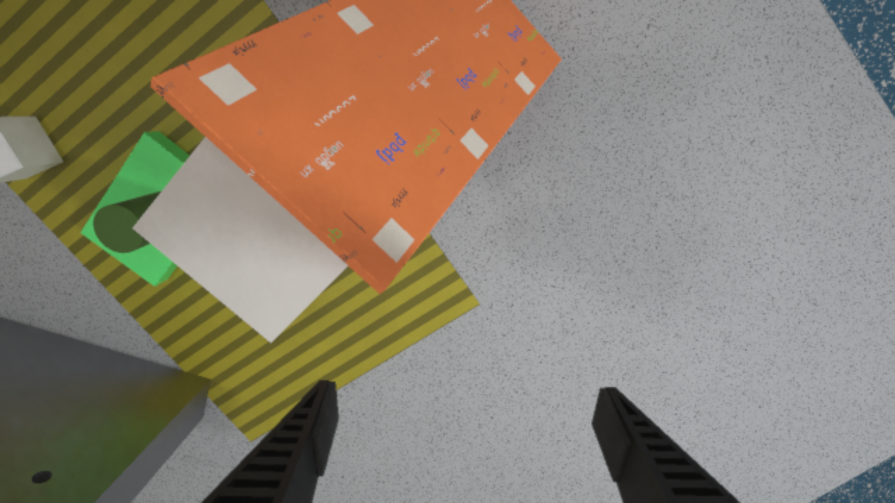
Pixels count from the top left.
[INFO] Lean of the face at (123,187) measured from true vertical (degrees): 90
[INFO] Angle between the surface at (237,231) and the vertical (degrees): 90
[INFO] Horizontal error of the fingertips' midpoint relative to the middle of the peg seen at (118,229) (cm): 23.2
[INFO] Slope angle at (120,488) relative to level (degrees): 90
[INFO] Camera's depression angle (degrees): 73
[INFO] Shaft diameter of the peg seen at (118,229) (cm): 3.3
